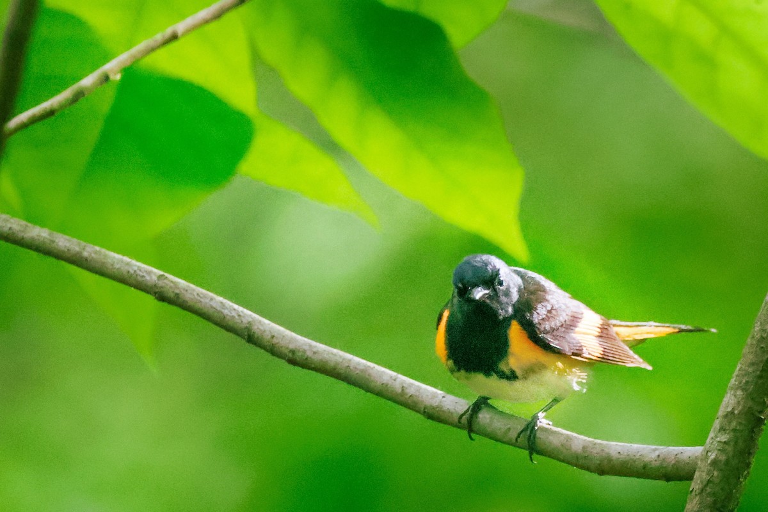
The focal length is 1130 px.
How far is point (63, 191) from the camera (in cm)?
27.8
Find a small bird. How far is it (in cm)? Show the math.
Pixel: (527, 339)
Edges: (438, 326), (712, 330)
Span in the image = sqrt((712 - 438)**2 + (330 - 326)**2) = 274 px
Physical span ~ 8.6 cm
Depth = focal length * physical span / span in the image = 1130 * 8.6 / 274 = 35.5 cm
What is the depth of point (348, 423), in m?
0.490
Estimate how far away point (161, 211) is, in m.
0.278
